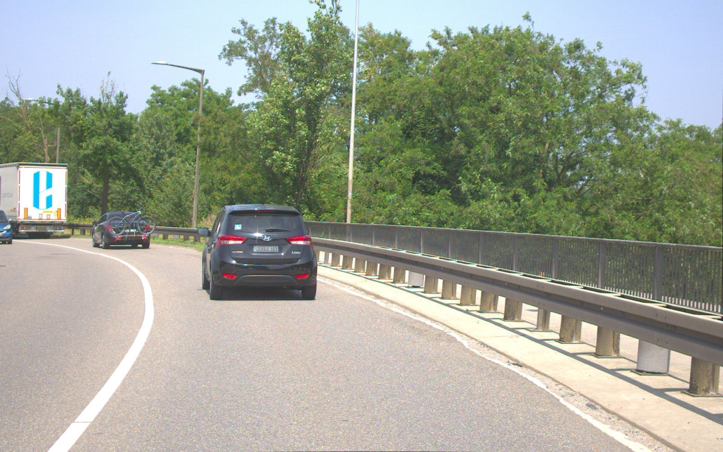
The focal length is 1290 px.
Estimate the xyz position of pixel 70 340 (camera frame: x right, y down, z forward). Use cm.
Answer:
(-333, 136, 1488)

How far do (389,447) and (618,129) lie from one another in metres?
36.5

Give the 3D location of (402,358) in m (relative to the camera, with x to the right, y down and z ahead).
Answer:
(0.45, 1.41, 13.33)

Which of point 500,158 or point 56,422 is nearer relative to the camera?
point 56,422

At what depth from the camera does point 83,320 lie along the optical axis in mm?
17454

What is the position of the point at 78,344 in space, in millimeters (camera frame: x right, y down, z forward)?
(-3118, 1364, 14365)

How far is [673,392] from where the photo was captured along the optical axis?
10239 millimetres

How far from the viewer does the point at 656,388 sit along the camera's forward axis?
34.6 feet

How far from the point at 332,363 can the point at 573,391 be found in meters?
2.91

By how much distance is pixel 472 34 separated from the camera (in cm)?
5407

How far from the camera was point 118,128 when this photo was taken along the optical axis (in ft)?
224

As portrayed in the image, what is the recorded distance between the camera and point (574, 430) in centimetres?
889

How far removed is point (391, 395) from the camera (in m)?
10.6

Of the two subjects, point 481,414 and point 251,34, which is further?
point 251,34

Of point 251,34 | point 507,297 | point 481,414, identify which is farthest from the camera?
point 251,34

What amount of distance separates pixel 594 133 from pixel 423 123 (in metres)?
7.47

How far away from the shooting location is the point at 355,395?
1049cm

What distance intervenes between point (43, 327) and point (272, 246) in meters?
4.98

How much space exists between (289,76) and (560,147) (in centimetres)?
1135

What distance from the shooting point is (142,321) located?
56.6 feet

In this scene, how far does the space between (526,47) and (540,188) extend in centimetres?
478

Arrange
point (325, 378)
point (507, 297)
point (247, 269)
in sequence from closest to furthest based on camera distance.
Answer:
1. point (325, 378)
2. point (507, 297)
3. point (247, 269)

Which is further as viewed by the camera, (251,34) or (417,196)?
(251,34)
